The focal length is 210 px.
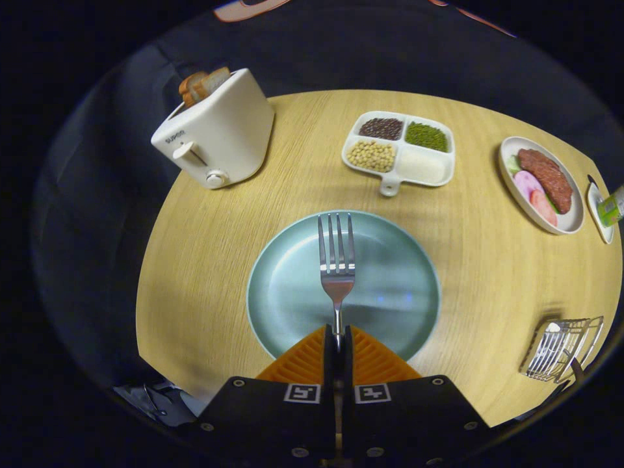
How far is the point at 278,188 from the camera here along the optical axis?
12.74 inches

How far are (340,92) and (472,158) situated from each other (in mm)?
364

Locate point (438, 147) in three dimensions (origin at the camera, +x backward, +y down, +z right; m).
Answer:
(-0.261, -0.157, 0.188)

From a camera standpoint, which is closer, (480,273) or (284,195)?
(480,273)

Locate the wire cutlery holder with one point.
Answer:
(561, 348)

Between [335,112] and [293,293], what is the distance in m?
0.400

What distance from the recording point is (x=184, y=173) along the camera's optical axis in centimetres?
42.2

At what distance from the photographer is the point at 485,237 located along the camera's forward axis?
20.6cm

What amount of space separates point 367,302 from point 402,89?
23.41 inches

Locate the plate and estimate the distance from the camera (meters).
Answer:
(283, 286), 0.247 meters

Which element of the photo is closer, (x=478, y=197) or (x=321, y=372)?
(x=321, y=372)

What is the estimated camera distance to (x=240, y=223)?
1.037 feet

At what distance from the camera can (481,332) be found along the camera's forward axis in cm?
16.5

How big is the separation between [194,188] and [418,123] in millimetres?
455

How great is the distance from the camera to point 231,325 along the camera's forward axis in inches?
10.12

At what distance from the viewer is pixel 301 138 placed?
14.25 inches

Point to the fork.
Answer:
(337, 264)

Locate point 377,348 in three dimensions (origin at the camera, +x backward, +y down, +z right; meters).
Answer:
(-0.101, 0.075, 0.035)

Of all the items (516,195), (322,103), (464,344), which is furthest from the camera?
(322,103)

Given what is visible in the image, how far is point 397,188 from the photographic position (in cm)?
24.2
